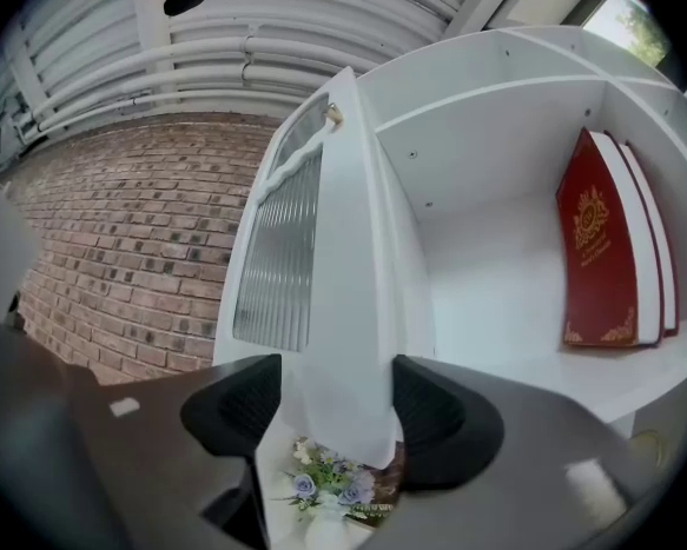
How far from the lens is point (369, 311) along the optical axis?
0.101 meters

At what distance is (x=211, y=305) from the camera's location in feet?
1.535

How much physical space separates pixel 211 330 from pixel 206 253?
0.255 metres

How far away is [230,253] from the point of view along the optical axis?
21.00 inches

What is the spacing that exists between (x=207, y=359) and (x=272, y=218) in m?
0.478

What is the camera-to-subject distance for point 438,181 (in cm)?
26.4

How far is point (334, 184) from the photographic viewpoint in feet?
0.436

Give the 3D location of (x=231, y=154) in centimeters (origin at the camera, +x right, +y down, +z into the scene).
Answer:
(-52.8, -57.1, 65.1)

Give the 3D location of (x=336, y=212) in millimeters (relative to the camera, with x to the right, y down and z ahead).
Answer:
(-5, -46, 125)

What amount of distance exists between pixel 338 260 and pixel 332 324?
1.61 inches

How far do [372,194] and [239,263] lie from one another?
9.70 inches

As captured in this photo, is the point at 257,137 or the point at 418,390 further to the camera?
the point at 257,137

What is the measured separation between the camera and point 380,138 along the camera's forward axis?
200mm

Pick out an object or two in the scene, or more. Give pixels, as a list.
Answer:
- open shelf (510, 297)

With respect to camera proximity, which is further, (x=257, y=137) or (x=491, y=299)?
(x=257, y=137)

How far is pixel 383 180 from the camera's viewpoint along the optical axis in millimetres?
139

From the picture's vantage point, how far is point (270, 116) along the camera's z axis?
83.1cm

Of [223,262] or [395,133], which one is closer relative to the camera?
[395,133]
